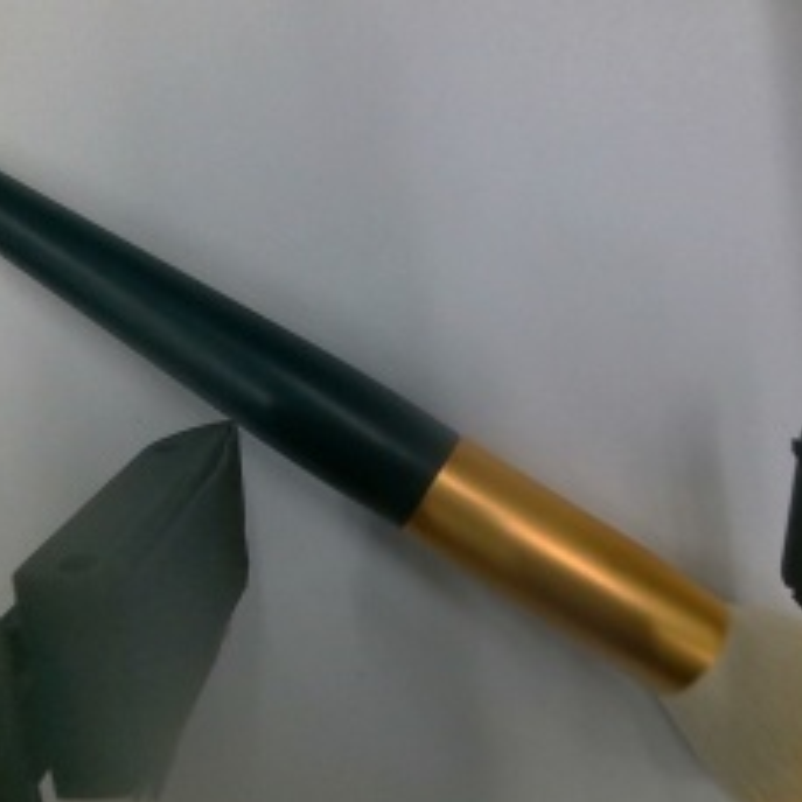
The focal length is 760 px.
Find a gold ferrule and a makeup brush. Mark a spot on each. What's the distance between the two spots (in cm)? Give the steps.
Gold ferrule: pixel (516, 534), depth: about 10.8 cm
Makeup brush: pixel (772, 709), depth: about 9.4 cm
Gap across the image: about 3.6 cm
Depth gap = 10.8 - 9.4 = 1.4 cm
Total distance = sqrt(gap across the image^2 + depth gap^2) = sqrt(3.6^2 + 1.4^2) = 3.9 cm
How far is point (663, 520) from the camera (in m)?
0.12
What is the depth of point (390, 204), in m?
0.12
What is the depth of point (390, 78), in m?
0.12
